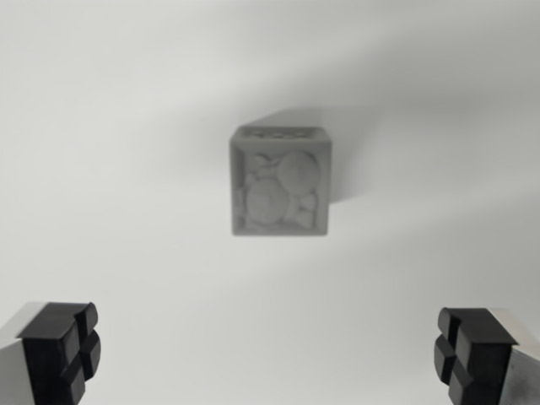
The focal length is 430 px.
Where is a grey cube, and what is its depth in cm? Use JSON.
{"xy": [280, 164], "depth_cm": 22.8}
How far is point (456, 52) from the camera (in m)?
0.259
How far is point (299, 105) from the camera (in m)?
0.269
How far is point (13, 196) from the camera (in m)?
0.289
